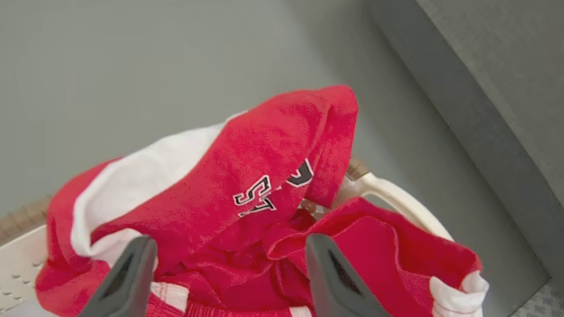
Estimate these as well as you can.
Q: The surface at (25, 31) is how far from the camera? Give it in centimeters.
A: The camera is 37.4 centimeters from the surface at (25, 31).
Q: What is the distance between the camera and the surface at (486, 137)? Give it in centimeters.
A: It's 38.5 centimeters away.
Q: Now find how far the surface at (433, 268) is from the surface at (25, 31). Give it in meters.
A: Somewhere around 0.431 meters.
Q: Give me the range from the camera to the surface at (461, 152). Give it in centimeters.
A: I'd say 46.7 centimeters.
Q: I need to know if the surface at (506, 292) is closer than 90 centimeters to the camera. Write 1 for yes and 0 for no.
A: 1
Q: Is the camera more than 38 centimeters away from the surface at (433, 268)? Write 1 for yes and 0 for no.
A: 0
